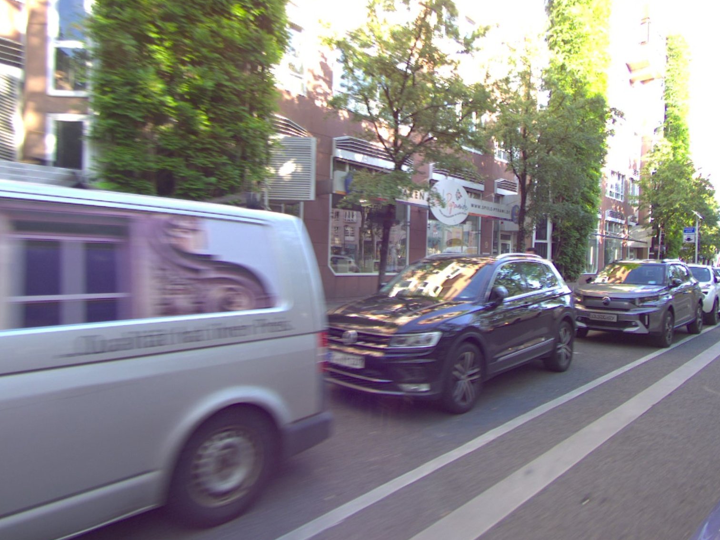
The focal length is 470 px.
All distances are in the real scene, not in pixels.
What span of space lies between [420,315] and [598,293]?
6815 mm

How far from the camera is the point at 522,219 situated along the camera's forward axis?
1829 cm

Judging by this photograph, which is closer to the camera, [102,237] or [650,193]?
[102,237]

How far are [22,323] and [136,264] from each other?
578mm

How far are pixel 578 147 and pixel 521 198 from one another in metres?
5.21

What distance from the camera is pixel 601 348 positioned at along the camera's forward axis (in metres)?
8.37

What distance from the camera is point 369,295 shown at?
584 cm

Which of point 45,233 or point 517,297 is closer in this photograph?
point 45,233

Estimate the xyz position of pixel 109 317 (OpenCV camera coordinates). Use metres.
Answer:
(-1.23, 0.23, 2.34)

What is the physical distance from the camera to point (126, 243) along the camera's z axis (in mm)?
2463

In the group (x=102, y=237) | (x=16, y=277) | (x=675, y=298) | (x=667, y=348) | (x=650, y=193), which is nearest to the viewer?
(x=16, y=277)

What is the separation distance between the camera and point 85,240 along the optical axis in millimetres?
2314

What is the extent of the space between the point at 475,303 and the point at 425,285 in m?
1.92

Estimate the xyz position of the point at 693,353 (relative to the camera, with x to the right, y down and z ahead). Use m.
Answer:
(5.63, 1.34, 8.00)

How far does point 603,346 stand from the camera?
28.1 feet

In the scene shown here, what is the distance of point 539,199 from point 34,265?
64.8 feet

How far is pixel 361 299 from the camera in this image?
5615 mm

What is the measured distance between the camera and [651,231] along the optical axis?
35126 millimetres

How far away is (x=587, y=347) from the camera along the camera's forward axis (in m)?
8.46

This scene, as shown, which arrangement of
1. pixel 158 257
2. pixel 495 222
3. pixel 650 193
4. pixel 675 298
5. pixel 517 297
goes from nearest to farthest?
1. pixel 158 257
2. pixel 517 297
3. pixel 675 298
4. pixel 495 222
5. pixel 650 193

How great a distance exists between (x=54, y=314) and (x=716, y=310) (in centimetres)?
1471

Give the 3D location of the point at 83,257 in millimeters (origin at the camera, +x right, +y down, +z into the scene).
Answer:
(-1356, -61, 2319)
